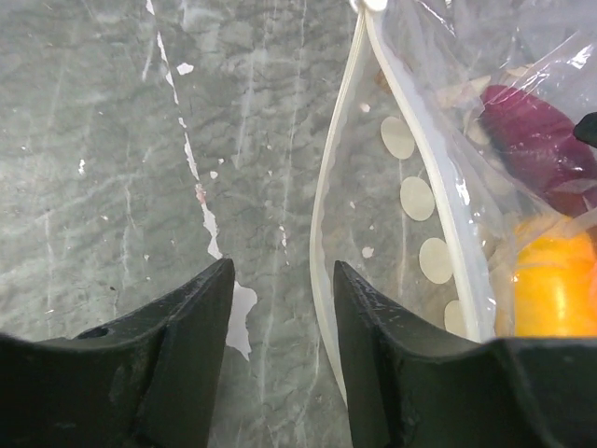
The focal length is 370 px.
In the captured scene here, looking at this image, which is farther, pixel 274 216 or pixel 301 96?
pixel 301 96

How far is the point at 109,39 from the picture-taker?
179 millimetres

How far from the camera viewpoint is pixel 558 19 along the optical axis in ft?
1.18

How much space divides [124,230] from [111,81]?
0.07 meters

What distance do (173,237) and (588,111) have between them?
15.45 inches

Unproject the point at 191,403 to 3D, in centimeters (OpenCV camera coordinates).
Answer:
(-2.8, 4.7, 9.6)

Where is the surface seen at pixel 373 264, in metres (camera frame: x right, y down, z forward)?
(0.044, 0.022, 0.211)

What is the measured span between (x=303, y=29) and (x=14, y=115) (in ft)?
0.54

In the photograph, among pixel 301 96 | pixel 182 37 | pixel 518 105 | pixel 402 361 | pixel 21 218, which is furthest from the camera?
pixel 518 105

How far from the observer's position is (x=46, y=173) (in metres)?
0.16

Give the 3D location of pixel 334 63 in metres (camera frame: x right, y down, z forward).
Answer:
(0.024, -0.105, 0.234)

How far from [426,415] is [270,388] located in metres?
0.13

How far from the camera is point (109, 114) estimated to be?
172 mm

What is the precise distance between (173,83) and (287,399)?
16.9 cm

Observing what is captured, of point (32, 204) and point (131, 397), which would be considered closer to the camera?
point (131, 397)

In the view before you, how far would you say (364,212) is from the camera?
217mm

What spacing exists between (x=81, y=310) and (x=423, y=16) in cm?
29.0

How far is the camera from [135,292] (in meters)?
0.16

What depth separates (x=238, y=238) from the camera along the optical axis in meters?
0.18

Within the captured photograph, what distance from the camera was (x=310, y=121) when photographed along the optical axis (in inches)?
8.50

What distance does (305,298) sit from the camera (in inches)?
7.49

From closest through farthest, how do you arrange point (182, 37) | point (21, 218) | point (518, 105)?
point (21, 218), point (182, 37), point (518, 105)
